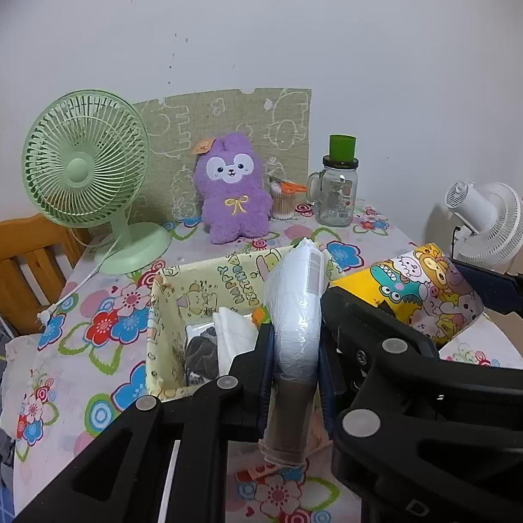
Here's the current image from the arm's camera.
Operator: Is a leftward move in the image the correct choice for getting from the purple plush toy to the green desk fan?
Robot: yes
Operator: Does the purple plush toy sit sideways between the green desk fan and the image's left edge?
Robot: no
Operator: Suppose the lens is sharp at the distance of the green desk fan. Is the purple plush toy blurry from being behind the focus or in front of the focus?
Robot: behind the focus
